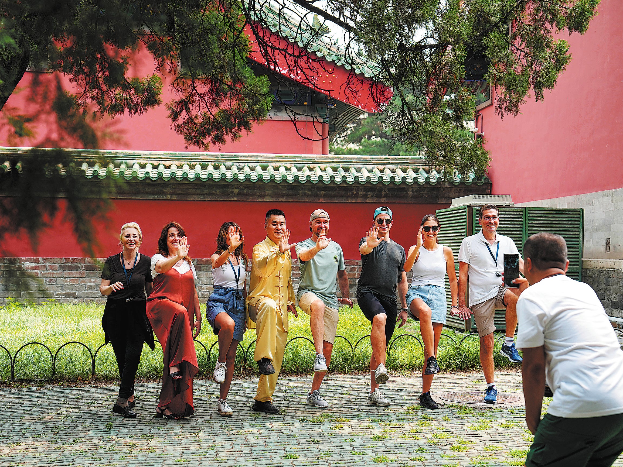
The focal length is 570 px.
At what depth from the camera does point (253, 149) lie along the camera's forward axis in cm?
1382

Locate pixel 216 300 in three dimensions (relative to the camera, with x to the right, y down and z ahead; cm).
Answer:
(-98, 69, 584)

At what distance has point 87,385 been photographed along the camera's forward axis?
6.98m

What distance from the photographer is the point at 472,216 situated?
10218mm

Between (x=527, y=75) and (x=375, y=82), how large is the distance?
168cm

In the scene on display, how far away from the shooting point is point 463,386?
684 cm

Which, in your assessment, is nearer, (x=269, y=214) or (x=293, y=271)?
(x=269, y=214)

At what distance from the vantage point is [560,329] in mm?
2553

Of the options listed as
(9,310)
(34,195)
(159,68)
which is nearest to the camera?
(34,195)

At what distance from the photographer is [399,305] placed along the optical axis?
404 inches

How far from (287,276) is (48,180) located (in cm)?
259

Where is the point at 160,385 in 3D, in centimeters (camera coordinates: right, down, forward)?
(-187, 188, 704)

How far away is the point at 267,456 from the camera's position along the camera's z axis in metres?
4.41

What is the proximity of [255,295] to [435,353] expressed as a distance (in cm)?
208

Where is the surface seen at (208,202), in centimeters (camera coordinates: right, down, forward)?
(-222, -66, 1222)

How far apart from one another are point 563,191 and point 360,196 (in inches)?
163

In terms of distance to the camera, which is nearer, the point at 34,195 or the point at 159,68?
the point at 34,195

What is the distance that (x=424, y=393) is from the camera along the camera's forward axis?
5.90 meters

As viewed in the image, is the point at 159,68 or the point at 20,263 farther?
the point at 159,68

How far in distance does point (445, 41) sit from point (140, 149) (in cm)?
947

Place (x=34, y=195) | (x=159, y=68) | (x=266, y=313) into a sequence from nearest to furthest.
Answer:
(x=34, y=195)
(x=266, y=313)
(x=159, y=68)

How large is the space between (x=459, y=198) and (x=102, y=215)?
26.7 feet

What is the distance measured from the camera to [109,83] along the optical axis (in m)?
5.54
